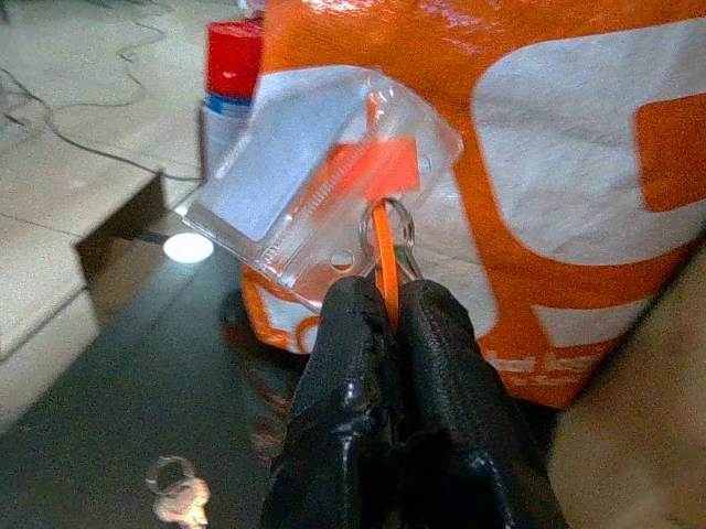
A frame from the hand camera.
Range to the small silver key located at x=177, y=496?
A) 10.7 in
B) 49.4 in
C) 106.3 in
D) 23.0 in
A) 10.7 in
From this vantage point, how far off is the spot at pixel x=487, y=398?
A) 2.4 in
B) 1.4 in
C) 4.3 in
A) 2.4 in
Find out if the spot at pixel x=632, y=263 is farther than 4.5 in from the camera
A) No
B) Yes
B) Yes
